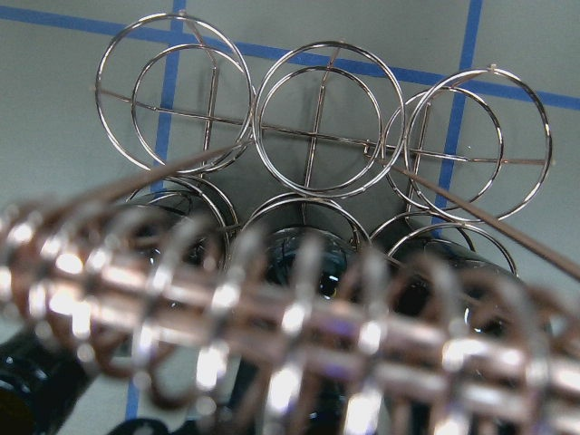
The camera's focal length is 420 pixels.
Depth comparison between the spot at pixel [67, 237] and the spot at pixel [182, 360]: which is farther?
The spot at pixel [182, 360].
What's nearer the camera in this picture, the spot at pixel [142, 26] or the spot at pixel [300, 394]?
The spot at pixel [300, 394] is closest.
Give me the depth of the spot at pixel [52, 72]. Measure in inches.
Roughly 13.2 inches from the viewpoint.
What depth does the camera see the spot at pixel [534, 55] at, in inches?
It's 13.3 inches away.
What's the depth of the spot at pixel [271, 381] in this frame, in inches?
I'd estimate 4.5 inches.
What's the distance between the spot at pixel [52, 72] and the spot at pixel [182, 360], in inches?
roughly 10.3 inches
